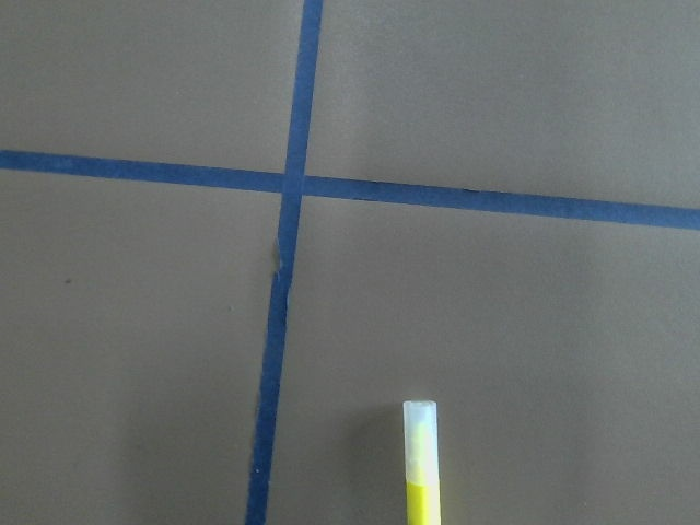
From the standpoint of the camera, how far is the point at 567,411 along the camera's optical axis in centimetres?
24.6

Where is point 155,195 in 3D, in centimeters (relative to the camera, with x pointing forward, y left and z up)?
(25.9, 10.0, 3.4)

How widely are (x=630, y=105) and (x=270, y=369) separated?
0.734 ft

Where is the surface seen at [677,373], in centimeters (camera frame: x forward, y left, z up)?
(24.5, -15.9, -5.5)

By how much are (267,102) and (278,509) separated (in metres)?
0.204

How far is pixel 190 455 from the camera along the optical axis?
0.821ft

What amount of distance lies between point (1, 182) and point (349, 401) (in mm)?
212

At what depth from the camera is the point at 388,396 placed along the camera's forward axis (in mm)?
249

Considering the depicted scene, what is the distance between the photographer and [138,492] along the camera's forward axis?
0.250 m

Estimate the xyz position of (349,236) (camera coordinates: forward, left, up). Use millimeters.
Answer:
(254, 1, 12)

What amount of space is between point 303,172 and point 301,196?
0.041 feet

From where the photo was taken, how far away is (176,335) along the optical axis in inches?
10.00

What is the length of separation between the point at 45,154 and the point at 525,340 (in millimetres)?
262

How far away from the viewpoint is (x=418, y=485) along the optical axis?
0.772 feet

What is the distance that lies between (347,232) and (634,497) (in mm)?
189

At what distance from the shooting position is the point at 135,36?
26.5 cm

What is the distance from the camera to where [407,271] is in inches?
9.93

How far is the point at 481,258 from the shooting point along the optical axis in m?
0.251
